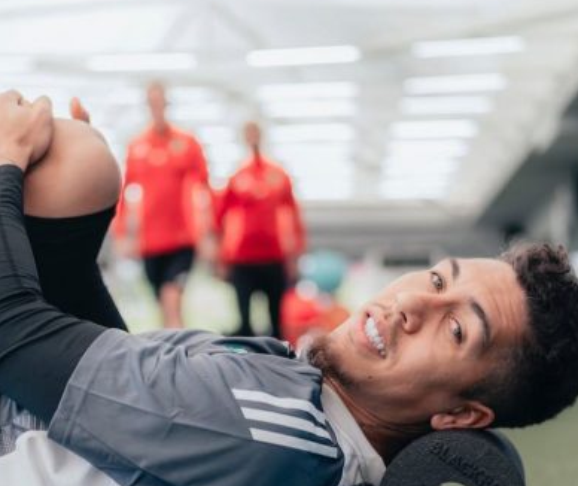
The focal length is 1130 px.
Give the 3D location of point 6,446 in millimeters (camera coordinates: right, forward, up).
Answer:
(-430, 1697, -310)

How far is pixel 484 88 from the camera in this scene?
47.1 ft

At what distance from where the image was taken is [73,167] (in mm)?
1807

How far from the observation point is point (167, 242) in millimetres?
6216

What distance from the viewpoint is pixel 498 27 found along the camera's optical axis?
1092 centimetres

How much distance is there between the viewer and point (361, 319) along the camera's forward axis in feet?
5.88

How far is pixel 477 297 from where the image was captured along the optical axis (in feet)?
5.69

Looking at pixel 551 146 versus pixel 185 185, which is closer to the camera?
pixel 185 185

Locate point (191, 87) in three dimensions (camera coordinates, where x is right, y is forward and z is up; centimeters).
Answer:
(-123, 1423, 196)

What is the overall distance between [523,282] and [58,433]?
0.73 meters

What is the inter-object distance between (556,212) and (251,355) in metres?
18.4

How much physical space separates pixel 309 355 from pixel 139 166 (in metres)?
4.68

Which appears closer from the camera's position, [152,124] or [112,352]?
[112,352]

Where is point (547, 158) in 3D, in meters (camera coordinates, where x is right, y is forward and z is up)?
(3.67, 16.30, 1.19)

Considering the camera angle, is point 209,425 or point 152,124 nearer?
point 209,425

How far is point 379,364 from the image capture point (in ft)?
5.74

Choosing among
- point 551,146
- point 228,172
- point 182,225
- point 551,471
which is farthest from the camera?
point 228,172

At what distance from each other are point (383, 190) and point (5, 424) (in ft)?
73.6

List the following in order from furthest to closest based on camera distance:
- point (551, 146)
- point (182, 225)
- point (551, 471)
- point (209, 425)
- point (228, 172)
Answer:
point (228, 172), point (551, 146), point (182, 225), point (551, 471), point (209, 425)

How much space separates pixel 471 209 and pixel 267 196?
61.8 ft

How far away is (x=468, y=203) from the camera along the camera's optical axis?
2556cm

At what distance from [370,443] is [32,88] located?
12.7 m

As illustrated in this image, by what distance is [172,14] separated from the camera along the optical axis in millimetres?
11034
